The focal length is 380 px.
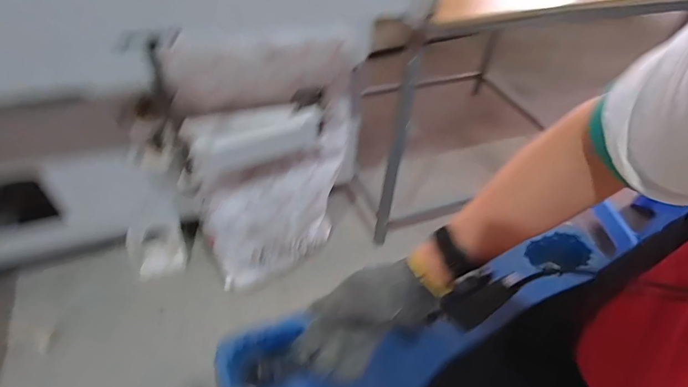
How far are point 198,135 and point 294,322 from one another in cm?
55.5

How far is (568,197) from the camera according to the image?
0.332 metres

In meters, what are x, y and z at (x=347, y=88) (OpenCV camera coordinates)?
(0.009, -0.302, 1.107)

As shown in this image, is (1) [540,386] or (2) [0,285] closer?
(1) [540,386]

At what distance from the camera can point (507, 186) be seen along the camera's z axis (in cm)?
34.7

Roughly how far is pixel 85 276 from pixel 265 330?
26.59 inches

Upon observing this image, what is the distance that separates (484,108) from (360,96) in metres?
0.703

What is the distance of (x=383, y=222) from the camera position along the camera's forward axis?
1.347 metres

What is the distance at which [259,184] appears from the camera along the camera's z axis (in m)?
1.114

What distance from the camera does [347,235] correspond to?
1.341 m

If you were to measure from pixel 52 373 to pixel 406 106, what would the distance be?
5.200ft

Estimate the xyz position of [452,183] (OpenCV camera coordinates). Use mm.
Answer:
(465, -42, 1644)

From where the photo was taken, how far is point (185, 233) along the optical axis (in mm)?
1239

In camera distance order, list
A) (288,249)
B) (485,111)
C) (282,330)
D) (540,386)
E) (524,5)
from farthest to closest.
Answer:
(485,111) > (524,5) > (288,249) > (282,330) > (540,386)

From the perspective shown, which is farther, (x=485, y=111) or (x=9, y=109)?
(x=485, y=111)

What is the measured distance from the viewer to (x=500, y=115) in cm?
196.4

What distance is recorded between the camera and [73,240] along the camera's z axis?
1.124 m

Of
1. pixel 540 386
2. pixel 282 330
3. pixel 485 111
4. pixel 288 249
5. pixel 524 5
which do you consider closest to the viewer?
pixel 540 386

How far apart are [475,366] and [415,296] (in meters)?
0.402

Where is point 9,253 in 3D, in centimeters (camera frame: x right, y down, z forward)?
(-94.1, 16.9, 107.6)

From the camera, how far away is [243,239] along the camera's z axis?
111.5cm

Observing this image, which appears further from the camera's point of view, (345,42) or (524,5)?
(524,5)

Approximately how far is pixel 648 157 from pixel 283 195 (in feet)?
3.161
